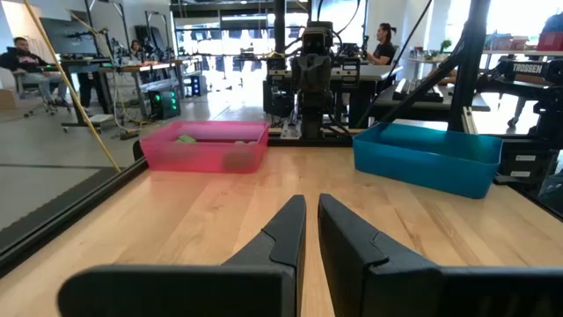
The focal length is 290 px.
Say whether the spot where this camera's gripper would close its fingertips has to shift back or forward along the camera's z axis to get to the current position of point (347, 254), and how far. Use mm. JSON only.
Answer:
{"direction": "back", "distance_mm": 40}

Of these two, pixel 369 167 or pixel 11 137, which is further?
pixel 11 137

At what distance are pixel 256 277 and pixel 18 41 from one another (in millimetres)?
5366

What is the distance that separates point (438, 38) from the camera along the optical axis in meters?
4.439

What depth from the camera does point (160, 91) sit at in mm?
4460

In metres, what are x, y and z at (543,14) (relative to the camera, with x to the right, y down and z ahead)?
(3.120, -1.764, 3.400)

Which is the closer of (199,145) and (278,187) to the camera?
(278,187)

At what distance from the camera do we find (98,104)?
4599mm

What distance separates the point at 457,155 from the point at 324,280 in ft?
1.538

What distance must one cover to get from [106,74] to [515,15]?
18.583ft

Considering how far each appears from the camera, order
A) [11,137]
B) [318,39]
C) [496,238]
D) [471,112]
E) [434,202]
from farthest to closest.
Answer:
[11,137], [471,112], [318,39], [434,202], [496,238]

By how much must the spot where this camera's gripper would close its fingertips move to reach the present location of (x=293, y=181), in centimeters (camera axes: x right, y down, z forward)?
(0.8, 2.1, 44.4)

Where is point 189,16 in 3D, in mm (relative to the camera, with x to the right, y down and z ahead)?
(-1472, -2264, 4417)

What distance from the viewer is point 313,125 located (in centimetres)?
75.0

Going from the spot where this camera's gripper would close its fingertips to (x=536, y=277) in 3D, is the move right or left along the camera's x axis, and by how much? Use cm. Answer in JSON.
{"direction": "right", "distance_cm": 2.0}

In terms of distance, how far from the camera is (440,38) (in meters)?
4.426

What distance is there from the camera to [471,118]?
66.5cm

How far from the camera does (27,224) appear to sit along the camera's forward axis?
189.8 cm

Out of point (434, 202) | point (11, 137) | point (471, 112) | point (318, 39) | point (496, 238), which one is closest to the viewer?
point (496, 238)

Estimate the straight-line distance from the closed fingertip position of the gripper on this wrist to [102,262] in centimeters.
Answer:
34.4

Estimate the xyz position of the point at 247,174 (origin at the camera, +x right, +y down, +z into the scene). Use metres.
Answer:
(-0.074, 0.027, 0.583)

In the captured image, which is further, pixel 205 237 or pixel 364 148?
pixel 364 148

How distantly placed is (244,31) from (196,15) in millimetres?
796

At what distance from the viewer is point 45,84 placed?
3.928 m

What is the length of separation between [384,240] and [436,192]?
49.9 cm

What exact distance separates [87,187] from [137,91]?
237.4 centimetres

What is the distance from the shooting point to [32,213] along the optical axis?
2012mm
